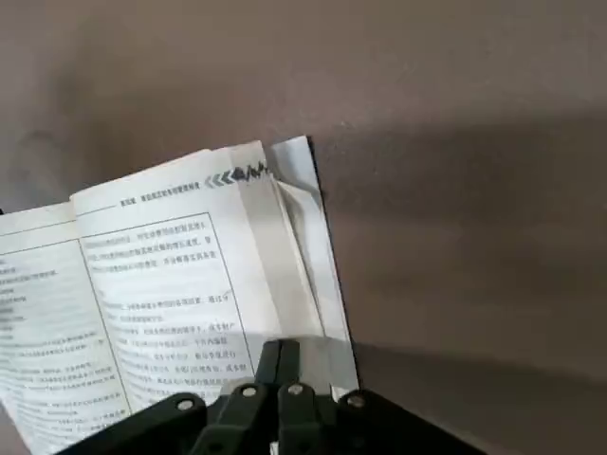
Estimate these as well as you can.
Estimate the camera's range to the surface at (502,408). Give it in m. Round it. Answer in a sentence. From the lens, the surface at (502,408) is about 0.12 metres away.
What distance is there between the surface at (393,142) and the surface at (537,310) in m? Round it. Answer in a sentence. From the surface at (393,142) to the surface at (537,310) it is 0.07 metres.
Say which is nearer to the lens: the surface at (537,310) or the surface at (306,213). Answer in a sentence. Between the surface at (306,213) and the surface at (537,310), the nearer to the camera turns out to be the surface at (537,310).
